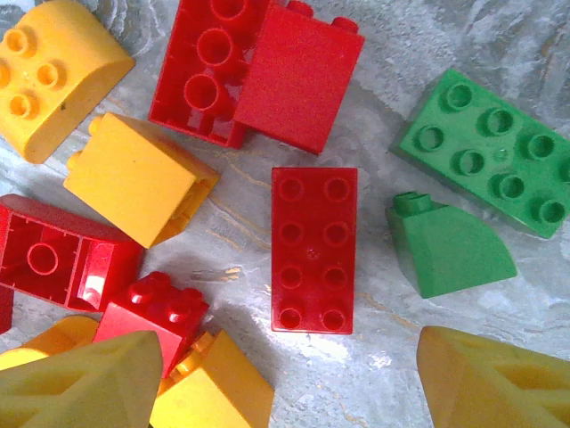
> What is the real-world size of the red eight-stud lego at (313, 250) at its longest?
around 2.5 inches
